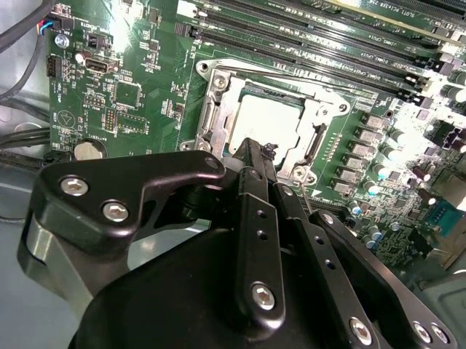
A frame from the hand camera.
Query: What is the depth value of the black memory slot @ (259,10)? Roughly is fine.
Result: 162 millimeters
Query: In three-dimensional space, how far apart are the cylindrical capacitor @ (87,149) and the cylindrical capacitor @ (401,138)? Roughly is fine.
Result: 216 millimeters
